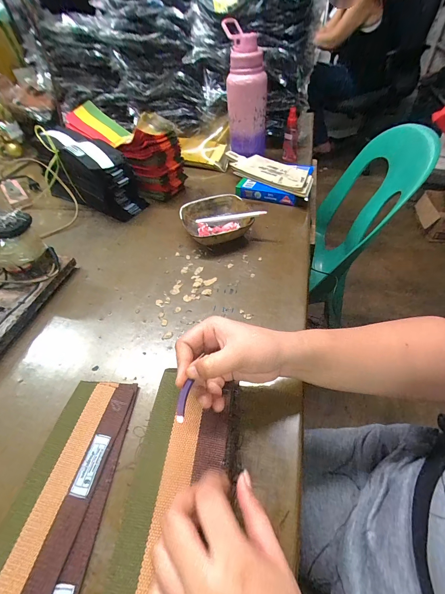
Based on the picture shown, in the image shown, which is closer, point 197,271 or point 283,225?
point 197,271

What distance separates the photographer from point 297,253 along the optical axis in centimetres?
49.1

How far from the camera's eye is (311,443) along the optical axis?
16.01 inches

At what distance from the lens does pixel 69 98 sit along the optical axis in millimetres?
866

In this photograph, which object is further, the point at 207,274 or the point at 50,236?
the point at 50,236

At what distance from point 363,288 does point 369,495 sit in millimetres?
1224

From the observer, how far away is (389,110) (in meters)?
2.085

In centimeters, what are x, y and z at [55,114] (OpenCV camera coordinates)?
(-52.8, -57.7, 86.9)

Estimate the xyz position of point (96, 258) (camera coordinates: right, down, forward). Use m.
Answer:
(-0.238, -0.072, 0.521)

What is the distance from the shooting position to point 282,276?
1.499 ft

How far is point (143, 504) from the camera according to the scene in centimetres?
25.8

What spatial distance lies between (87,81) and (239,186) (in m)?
0.644

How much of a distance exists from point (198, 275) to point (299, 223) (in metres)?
0.247

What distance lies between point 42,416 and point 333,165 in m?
2.757

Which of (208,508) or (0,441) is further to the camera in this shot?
(0,441)

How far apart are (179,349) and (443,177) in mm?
1972

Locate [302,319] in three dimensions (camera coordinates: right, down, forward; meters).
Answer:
(0.115, 0.032, 0.398)

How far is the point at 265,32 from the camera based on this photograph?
0.608 meters

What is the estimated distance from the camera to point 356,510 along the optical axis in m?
0.317

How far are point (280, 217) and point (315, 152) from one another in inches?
84.47

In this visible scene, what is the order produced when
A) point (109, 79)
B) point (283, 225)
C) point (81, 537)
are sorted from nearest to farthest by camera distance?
point (81, 537) < point (283, 225) < point (109, 79)

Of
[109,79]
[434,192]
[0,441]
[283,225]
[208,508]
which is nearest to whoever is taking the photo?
[208,508]

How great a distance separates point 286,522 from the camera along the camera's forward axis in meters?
0.247
